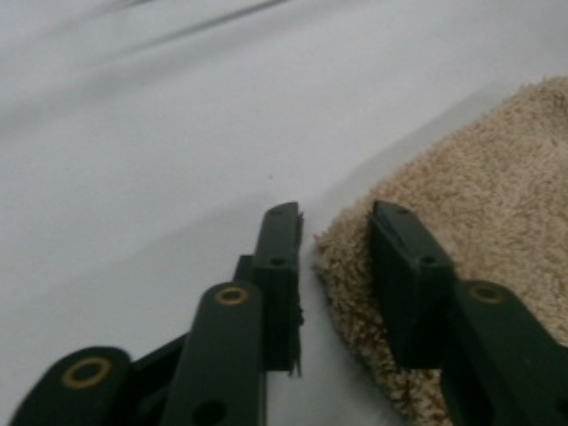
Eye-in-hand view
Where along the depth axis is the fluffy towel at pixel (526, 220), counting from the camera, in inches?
4.3 in
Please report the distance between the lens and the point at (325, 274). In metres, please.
0.095 m
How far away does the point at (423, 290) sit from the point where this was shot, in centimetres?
6.9 cm
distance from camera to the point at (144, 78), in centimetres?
13.2 cm
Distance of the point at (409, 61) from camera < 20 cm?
Yep
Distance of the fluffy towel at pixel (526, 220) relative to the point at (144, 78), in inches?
5.1 in
